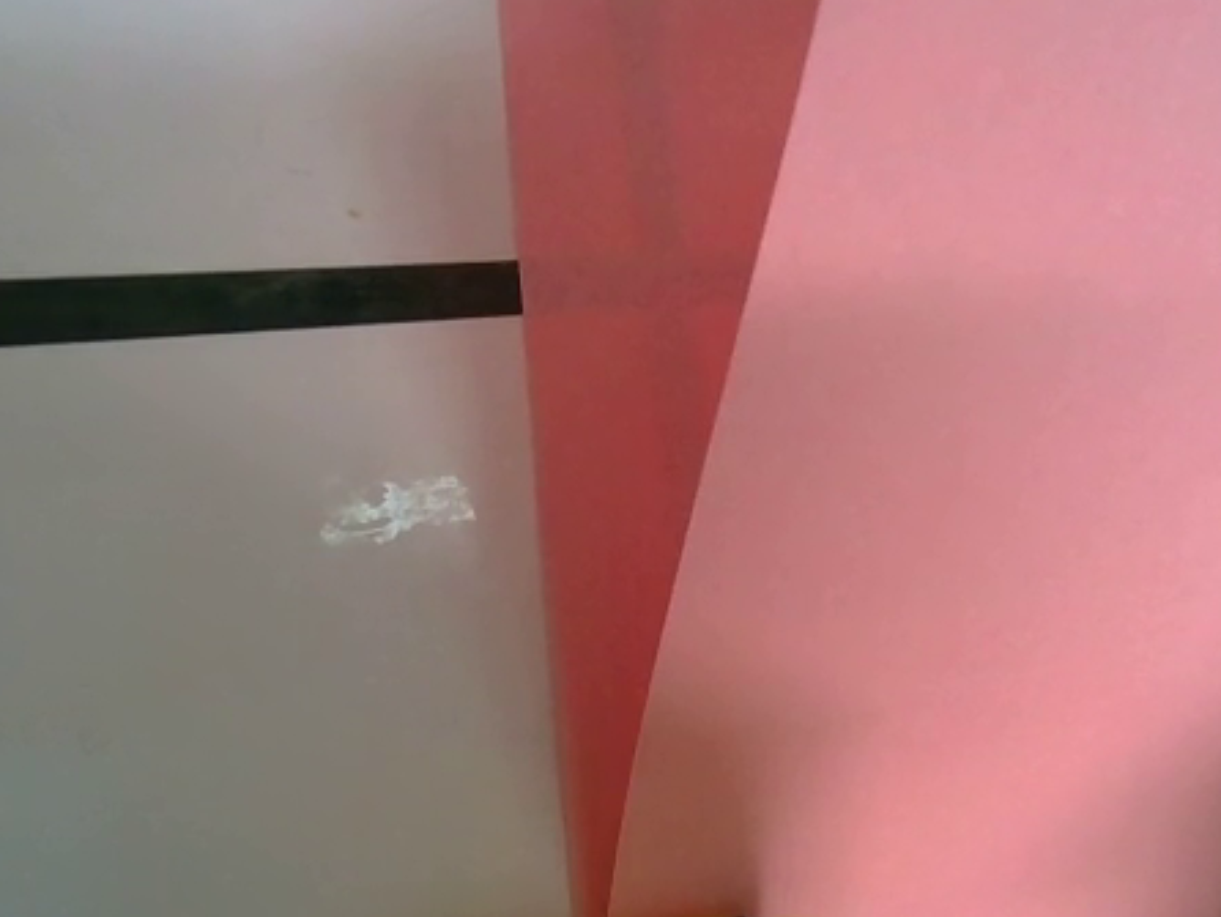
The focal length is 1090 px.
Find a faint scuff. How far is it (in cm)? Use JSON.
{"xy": [417, 505], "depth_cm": 7.9}
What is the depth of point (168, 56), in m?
0.07
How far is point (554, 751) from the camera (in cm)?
8.6
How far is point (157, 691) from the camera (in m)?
0.07
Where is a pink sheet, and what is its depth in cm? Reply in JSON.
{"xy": [1148, 220], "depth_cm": 10.1}
